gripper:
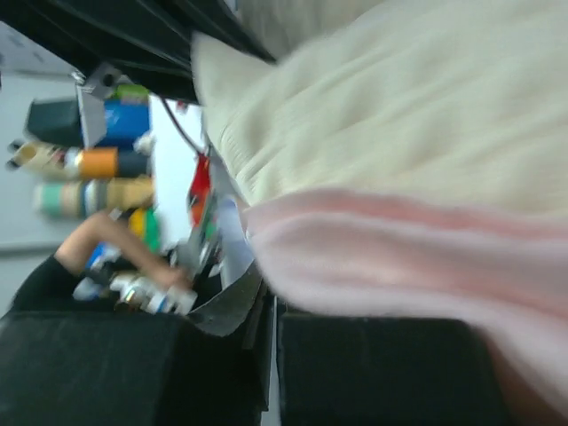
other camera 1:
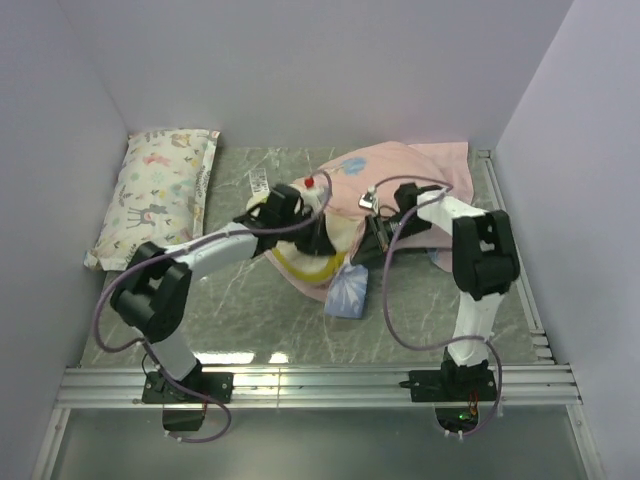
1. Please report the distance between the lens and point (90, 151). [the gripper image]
approximately 2.674 metres
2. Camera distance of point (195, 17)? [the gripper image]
approximately 0.106 metres
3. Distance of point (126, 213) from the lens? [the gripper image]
approximately 2.555 metres
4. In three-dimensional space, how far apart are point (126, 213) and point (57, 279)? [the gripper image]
approximately 1.604 metres
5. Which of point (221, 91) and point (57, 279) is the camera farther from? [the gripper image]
point (57, 279)
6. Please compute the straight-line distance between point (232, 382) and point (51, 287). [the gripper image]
approximately 1.217 metres
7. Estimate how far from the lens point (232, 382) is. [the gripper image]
approximately 0.057 metres
